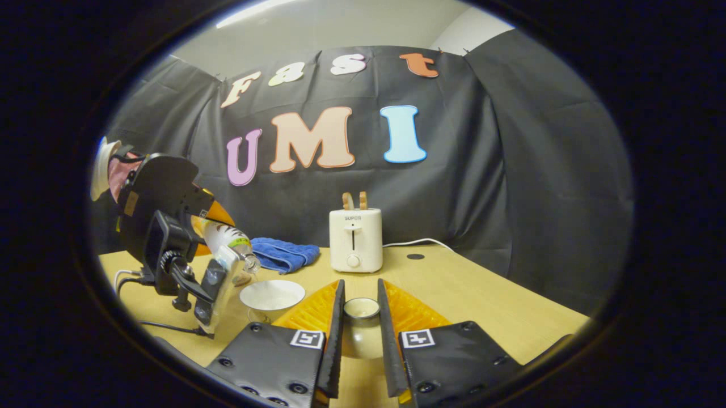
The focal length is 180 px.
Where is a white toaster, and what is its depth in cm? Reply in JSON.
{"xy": [355, 239], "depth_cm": 44.6}
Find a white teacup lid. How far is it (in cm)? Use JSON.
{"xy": [361, 328], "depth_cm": 9.4}
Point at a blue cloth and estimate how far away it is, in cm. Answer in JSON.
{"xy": [282, 254], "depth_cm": 47.4}
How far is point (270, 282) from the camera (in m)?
0.256
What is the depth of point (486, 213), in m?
0.685
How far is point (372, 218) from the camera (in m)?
0.447
